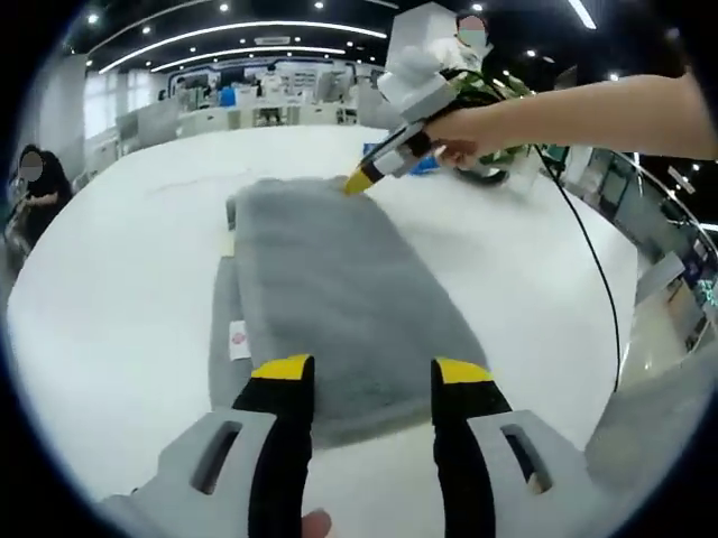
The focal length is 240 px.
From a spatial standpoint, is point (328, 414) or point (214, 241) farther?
point (214, 241)

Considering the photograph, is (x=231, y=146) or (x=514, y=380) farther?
(x=231, y=146)

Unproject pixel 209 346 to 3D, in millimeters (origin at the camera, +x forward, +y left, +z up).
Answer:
(135, 115, -63)

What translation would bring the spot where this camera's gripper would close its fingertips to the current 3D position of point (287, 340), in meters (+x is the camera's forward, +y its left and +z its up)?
(0.009, 0.047, 0.001)

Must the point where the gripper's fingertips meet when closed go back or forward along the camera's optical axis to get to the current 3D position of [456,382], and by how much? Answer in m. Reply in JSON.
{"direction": "back", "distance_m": 0.039}

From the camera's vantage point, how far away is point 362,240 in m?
0.235

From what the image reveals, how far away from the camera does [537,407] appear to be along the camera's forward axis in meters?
0.126

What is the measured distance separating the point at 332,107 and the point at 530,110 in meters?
2.750

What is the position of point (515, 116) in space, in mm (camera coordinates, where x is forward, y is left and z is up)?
(175, -149, 146)

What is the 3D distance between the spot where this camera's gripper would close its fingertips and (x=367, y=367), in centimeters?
1.4

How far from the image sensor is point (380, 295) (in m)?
0.180

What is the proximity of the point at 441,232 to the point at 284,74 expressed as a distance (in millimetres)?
5929

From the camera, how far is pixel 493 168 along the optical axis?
500 millimetres

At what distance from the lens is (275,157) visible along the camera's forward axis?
481 millimetres

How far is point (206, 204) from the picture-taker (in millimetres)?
284

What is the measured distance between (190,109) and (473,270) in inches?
246.32

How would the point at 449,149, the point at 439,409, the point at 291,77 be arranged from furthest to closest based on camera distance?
the point at 291,77
the point at 449,149
the point at 439,409

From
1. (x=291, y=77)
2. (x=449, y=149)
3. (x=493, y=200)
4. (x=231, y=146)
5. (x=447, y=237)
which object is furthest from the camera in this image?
(x=291, y=77)

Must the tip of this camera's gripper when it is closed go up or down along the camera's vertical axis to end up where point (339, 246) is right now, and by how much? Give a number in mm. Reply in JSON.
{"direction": "up", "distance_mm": 63}

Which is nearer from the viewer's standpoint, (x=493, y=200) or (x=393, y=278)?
(x=393, y=278)

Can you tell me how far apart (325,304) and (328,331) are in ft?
0.076

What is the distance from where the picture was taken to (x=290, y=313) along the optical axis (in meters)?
0.151

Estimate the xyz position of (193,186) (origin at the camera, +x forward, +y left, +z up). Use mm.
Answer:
(327, 313, 131)

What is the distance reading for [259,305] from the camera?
151 millimetres

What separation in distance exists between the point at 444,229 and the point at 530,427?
0.295 m

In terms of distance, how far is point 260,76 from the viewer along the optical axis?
150.74 inches

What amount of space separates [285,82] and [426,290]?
5982 millimetres
